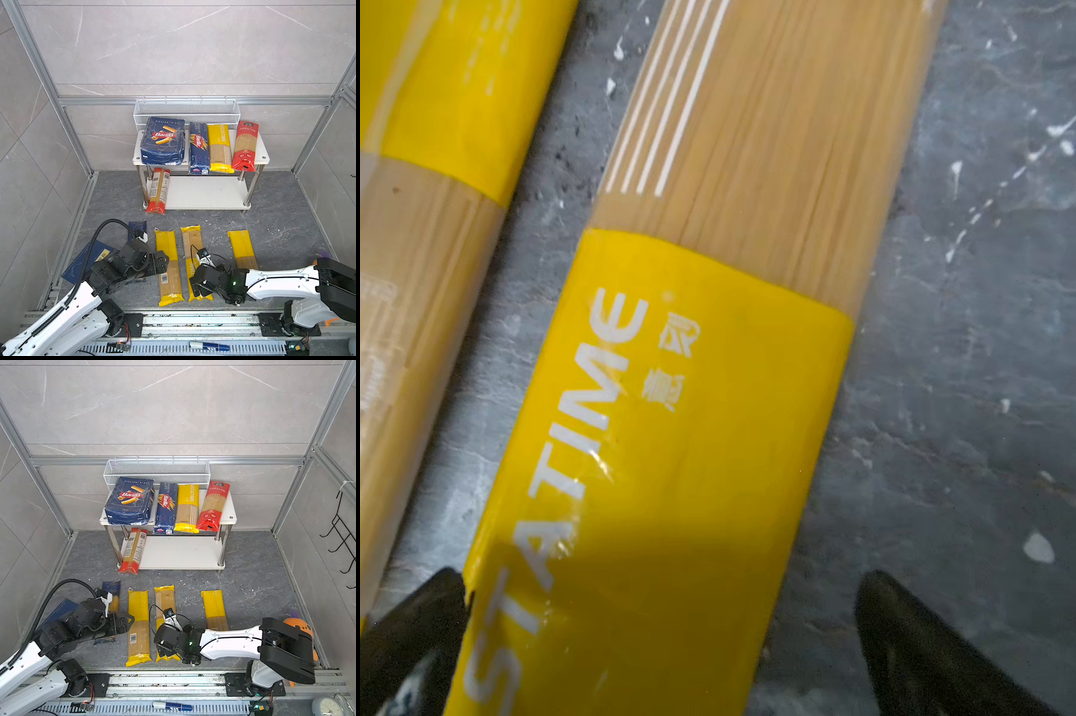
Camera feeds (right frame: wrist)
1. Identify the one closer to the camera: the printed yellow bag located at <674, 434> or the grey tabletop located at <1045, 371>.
The printed yellow bag.
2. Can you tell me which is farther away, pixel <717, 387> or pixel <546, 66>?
Looks like pixel <546, 66>.
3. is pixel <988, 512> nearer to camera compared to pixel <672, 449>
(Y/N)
N
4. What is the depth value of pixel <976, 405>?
It's about 5.0 inches away.
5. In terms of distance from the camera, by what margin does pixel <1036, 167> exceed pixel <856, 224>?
Just about 1.0 inches.
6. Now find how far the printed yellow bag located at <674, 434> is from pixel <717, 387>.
Approximately 0.6 inches.
